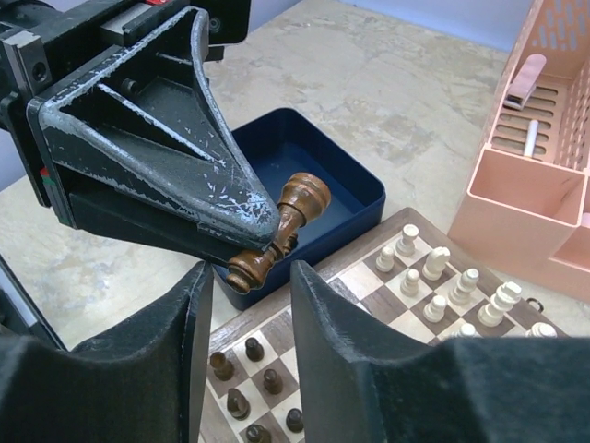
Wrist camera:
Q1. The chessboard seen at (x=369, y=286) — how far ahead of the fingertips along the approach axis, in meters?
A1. about 0.105 meters

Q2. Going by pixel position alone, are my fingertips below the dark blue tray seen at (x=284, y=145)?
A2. yes

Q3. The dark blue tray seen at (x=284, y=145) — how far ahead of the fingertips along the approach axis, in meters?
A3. about 0.327 meters

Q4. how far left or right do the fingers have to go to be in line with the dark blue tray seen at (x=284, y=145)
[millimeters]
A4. 39 millimeters to the right

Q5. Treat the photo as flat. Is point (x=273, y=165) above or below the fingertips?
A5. above

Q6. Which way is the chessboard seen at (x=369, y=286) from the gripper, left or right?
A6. right

